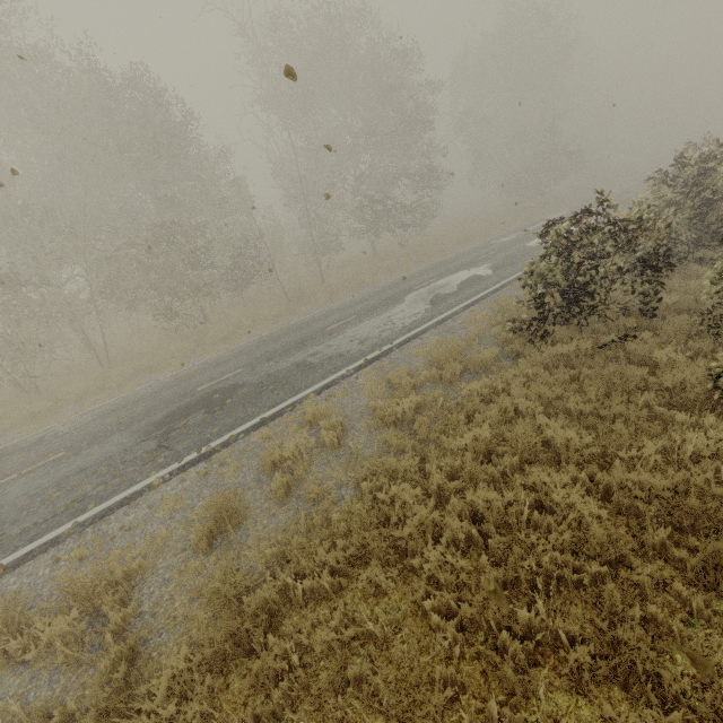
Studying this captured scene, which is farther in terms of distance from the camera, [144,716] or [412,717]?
[144,716]

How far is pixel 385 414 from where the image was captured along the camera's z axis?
726cm

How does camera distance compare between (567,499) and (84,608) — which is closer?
(567,499)

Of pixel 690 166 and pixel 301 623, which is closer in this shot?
pixel 301 623

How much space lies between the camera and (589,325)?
9.17 meters

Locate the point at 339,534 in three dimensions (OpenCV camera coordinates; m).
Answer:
(-0.32, 2.48, 5.18)

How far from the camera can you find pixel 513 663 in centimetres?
337

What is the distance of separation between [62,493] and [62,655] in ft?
14.9

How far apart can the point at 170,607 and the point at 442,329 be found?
30.9 ft

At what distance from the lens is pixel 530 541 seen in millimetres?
4031

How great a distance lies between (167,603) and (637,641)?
529cm

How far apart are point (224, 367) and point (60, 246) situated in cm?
1031

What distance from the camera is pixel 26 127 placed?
57.3ft

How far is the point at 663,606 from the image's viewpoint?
11.6ft

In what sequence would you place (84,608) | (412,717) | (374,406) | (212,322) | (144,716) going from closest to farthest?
(412,717) → (144,716) → (84,608) → (374,406) → (212,322)

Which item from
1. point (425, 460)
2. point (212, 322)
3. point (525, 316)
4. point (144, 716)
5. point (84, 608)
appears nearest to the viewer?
point (144, 716)

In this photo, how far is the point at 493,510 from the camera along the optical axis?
462cm

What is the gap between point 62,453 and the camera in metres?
9.30

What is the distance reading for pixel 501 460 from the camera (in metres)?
5.48

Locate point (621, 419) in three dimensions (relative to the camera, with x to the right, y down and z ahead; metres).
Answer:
(3.84, 0.86, 5.34)
